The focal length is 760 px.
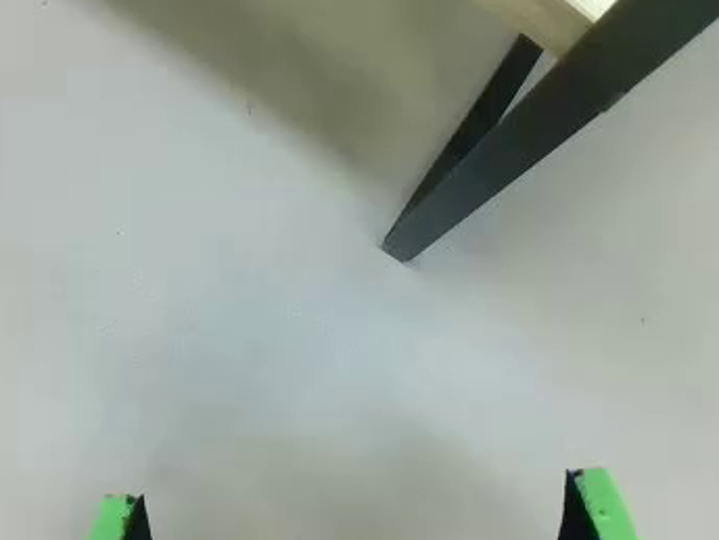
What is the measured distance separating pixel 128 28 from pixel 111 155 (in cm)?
4.8

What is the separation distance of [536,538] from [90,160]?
0.655 ft

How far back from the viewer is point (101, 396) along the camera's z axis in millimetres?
231

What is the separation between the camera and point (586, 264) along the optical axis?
10.48 inches

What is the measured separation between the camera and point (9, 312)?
22.9 cm

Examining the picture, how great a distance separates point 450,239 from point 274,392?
0.08 m

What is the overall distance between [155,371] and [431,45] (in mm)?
151

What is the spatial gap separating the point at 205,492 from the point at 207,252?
0.08 metres

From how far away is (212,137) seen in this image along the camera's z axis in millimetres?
250

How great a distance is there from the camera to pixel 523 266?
0.26 metres

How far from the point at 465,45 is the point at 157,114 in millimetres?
114

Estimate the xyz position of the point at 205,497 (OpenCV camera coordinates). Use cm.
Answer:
(-4.8, 7.3, 23.1)

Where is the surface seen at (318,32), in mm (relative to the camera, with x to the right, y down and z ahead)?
(-13, -85, 263)

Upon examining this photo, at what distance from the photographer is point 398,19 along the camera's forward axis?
269mm

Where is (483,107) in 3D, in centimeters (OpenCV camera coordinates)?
(4.5, -5.8, 26.7)

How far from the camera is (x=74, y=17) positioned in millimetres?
249

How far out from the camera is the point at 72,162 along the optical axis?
9.48 inches

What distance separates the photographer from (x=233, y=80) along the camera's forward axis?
255 millimetres
